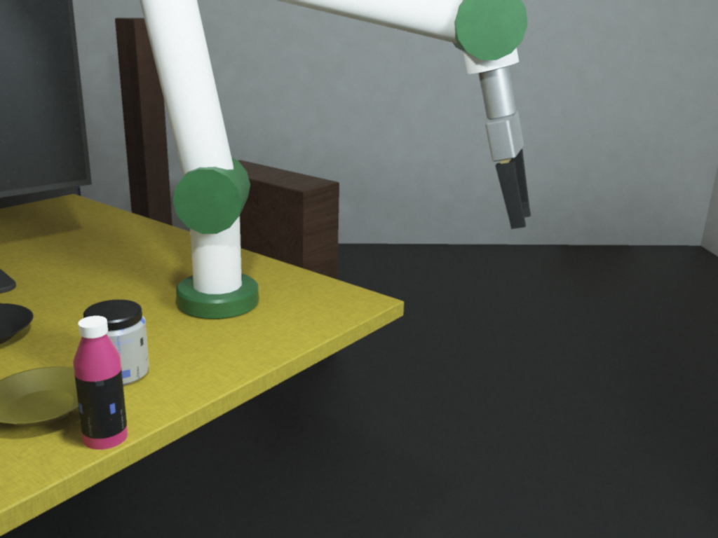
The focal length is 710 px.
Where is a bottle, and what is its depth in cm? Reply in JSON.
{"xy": [99, 387], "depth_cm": 81.1}
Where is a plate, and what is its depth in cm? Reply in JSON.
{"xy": [38, 396], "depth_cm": 93.7}
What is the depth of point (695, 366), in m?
2.744
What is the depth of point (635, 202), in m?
4.019
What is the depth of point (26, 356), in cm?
104.4
